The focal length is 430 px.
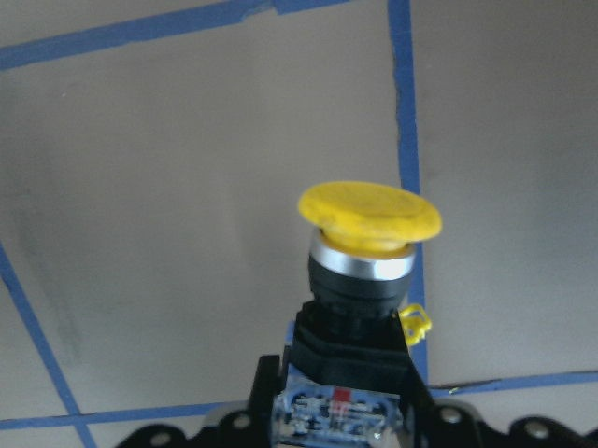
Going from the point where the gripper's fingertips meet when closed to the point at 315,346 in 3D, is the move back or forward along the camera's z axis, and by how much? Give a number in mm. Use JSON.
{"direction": "back", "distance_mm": 37}

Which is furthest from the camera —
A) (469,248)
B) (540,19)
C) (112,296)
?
(112,296)

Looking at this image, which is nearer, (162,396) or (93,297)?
(93,297)

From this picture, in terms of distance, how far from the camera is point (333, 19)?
7.75 inches

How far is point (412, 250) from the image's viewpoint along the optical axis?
0.117 meters

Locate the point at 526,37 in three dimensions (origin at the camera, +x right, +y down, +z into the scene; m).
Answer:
(0.103, -0.085, 0.196)

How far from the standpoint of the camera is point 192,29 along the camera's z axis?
0.662 ft

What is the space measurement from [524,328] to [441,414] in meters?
0.178

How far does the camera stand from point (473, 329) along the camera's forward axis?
262 millimetres

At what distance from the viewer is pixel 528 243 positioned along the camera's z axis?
0.778ft

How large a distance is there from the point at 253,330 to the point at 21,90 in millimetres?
182

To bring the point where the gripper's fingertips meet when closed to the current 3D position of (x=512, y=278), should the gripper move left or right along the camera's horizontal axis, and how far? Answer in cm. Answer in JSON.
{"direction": "right", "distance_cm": 10.9}

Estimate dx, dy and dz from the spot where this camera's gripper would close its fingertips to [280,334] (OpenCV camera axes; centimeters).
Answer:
(-2.4, 1.0, 11.1)

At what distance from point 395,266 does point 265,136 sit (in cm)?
12.8

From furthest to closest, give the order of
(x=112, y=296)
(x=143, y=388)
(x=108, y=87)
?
(x=143, y=388) → (x=112, y=296) → (x=108, y=87)

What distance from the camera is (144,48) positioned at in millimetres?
206

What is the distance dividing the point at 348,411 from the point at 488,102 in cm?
15.9

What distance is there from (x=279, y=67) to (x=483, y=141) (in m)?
0.107

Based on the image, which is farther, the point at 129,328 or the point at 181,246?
the point at 129,328

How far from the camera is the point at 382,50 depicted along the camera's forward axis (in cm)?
20.1

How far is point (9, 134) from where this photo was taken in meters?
0.228

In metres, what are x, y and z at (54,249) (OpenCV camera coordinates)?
(-0.145, 0.014, 0.255)

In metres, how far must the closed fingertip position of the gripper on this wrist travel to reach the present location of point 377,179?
0.109

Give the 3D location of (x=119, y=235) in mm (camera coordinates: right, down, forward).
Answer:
(-104, 6, 249)

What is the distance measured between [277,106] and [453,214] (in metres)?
0.109

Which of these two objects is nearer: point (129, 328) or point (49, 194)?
point (49, 194)

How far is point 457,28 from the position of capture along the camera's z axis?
196 millimetres
